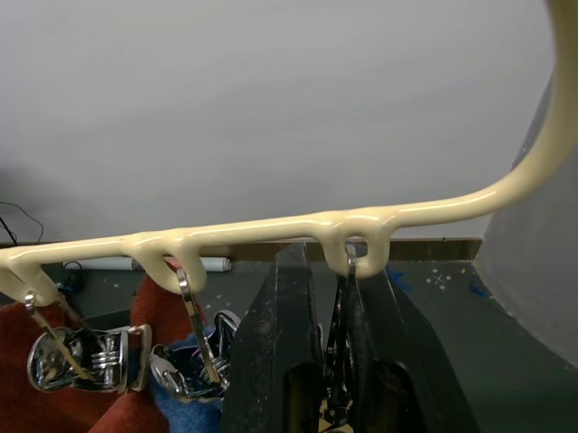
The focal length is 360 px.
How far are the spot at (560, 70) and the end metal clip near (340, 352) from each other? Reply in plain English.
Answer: Just about 8.1 centimetres.
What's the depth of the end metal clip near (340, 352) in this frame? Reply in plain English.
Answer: 7.6 centimetres from the camera.
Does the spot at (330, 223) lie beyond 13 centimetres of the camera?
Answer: no
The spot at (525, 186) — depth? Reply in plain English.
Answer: That's 7.5 centimetres.
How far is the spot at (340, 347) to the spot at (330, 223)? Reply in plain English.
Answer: Around 2.7 centimetres.
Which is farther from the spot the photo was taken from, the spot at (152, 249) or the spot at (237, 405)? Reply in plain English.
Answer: The more distant is the spot at (152, 249).
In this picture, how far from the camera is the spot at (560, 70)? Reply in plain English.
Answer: Maybe 8.0 centimetres.
